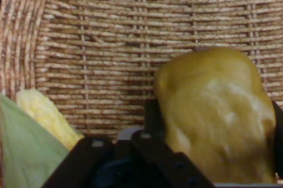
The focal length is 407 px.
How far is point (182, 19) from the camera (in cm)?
22.4
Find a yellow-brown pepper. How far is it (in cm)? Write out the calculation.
Position in the image: (217, 114)
Endpoints: (162, 115), (275, 115)
Apparent span = 275 - 162 = 113 px
Physical span: about 4.3 cm
Depth = focal length * physical span / apparent span = 407 * 4.3 / 113 = 15.5 cm
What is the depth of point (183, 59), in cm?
17.9
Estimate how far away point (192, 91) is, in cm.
16.2
